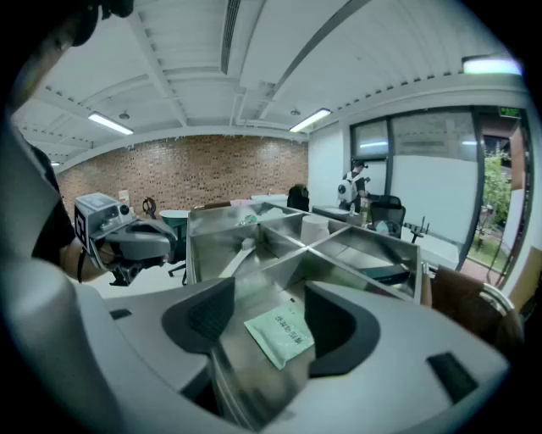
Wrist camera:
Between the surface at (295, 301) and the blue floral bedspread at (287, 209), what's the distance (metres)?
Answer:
not visible
